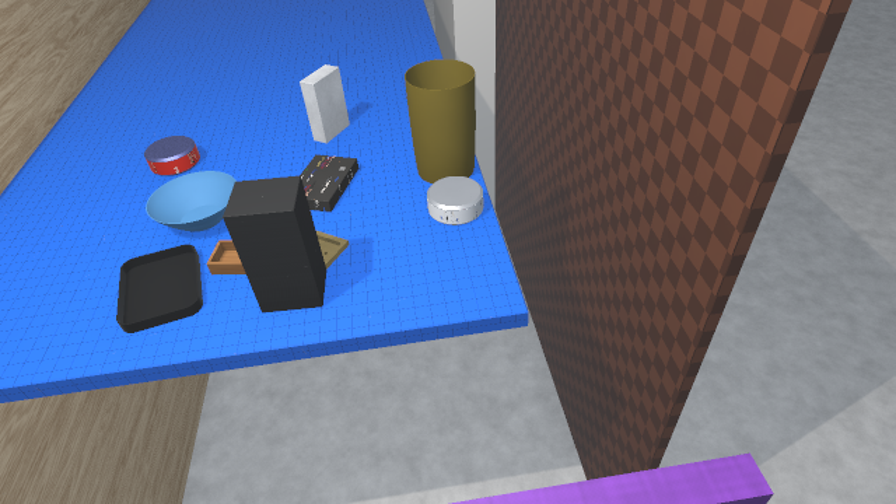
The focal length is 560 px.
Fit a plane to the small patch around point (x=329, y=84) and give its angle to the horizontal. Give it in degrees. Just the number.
89
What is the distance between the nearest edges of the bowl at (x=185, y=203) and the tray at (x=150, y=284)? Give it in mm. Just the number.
25
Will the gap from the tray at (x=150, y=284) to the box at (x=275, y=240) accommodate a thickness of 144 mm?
no
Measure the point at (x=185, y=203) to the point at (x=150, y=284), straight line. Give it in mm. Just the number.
172
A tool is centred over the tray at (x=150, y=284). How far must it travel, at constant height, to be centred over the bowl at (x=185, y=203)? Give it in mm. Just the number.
154
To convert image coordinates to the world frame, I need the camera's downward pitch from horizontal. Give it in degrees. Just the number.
42
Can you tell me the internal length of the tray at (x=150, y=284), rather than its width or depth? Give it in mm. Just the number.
130
